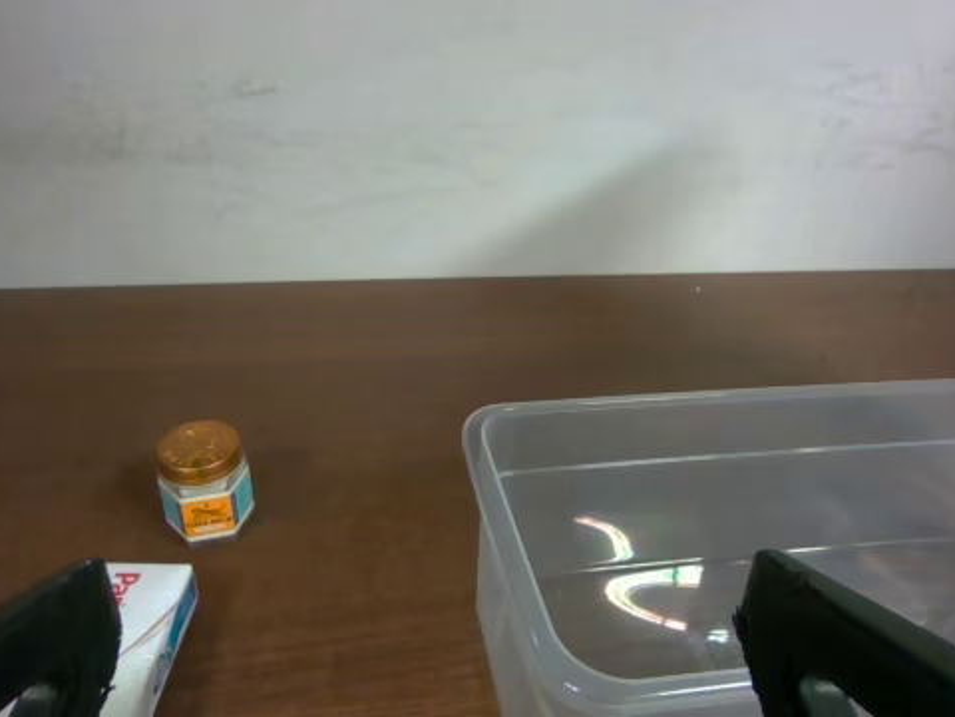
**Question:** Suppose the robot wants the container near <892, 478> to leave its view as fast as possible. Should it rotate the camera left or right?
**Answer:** left

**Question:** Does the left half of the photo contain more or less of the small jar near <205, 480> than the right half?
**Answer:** more

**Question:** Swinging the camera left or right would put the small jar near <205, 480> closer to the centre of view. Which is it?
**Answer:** left

